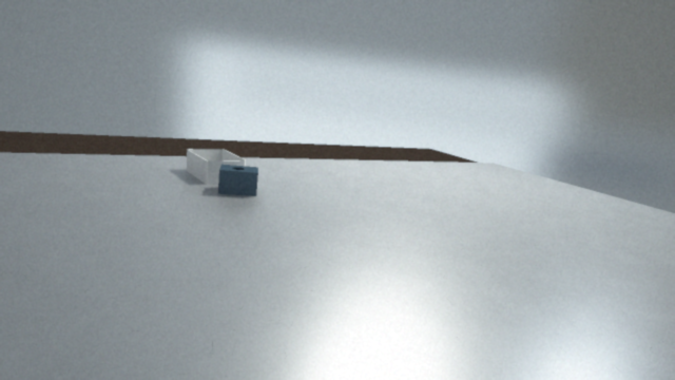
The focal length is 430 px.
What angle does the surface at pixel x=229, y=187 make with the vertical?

0°

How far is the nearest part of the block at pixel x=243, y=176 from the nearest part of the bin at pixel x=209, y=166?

0.8 inches

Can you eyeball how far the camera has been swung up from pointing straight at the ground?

76°

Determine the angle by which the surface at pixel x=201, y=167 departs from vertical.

0°

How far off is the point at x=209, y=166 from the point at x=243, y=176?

3.3 inches

